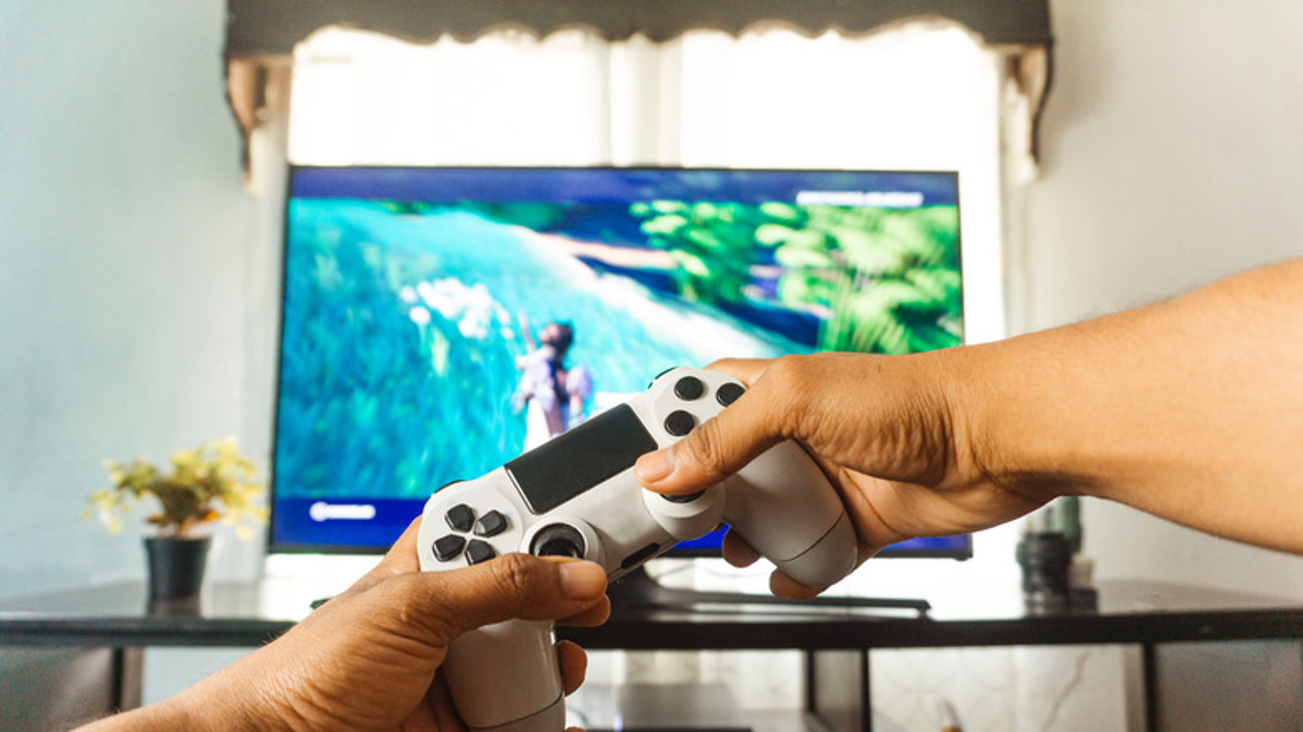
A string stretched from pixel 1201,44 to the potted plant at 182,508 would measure one hundred sixty-seven centimetres.
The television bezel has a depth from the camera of one hundred thirty-nine centimetres.
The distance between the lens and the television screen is one hundred forty-four centimetres.
